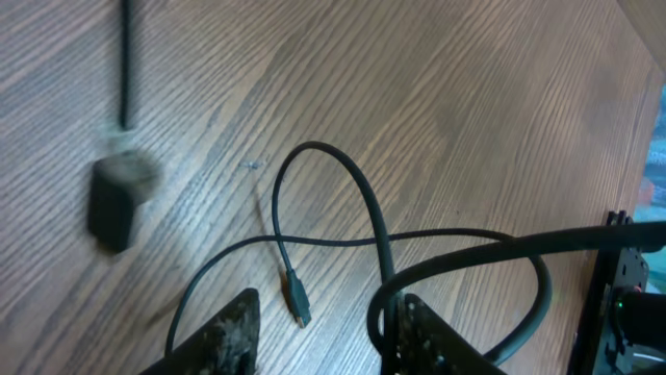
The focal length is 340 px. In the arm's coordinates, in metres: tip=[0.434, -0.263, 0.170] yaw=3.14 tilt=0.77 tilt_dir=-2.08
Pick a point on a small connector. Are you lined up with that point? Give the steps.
Small connector: pixel (297, 297)
Spot straight below the gripper: (229, 275)
Offset right in the image ≈ 0.053 m
Offset up in the image ≈ -0.017 m
Image right, in the arm's axes = (cos(yaw), sin(yaw)) = (cos(3.14), sin(3.14)) = (-1.000, 0.002)
Image up, in the arm's axes = (-sin(yaw), cos(yaw)) = (-0.002, -1.000)
Move = offset right · image right + offset up · image up = 0.053 · (-1.000, 0.002) + (-0.017) · (-0.002, -1.000) = (-0.053, 0.017) m
Target = tip + move = (0.434, -0.263) + (-0.053, 0.017) = (0.381, -0.246) m
Distance to move = √((-0.053)² + 0.017²) = 0.056 m
Lined up (within 0.02 m)? 0.056 ≥ 0.02, so no
